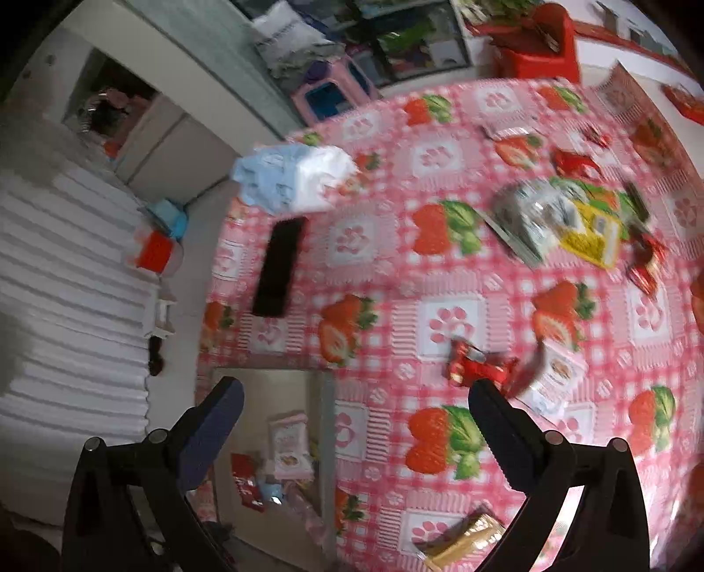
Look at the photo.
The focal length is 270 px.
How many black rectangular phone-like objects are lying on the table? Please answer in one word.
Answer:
One
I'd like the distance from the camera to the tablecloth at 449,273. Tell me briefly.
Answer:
Close to 0.269 meters.
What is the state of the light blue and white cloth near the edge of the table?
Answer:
Crumpled in a heap
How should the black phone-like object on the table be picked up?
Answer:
Grip it gently by its long edges, without pressing hard on its flat face.
